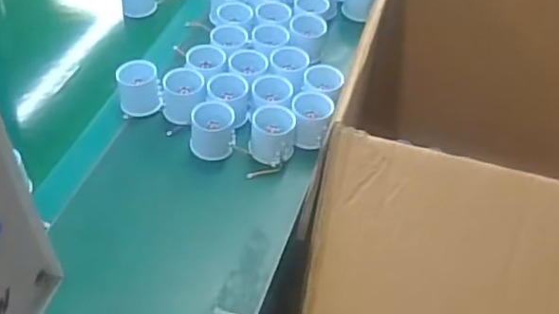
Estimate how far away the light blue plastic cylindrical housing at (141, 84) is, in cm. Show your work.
Edge pixels: (138, 59), (138, 117)
Actual size ~ 7.4 cm
Apparent size = 117 - 59 = 58 px
Focal length ~ 630 px
Depth = focal length * actual size / apparent size = 630 * 7.4 / 58 = 80.4 cm
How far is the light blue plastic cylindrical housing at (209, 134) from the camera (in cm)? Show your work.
Edge pixels: (211, 100), (211, 161)
Actual size ~ 7.3 cm
Apparent size = 161 - 100 = 61 px
Depth = focal length * actual size / apparent size = 630 * 7.3 / 61 = 75.4 cm
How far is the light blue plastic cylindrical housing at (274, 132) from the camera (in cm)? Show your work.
Edge pixels: (271, 105), (271, 166)
Actual size ~ 7.5 cm
Apparent size = 166 - 105 = 61 px
Depth = focal length * actual size / apparent size = 630 * 7.5 / 61 = 77.5 cm
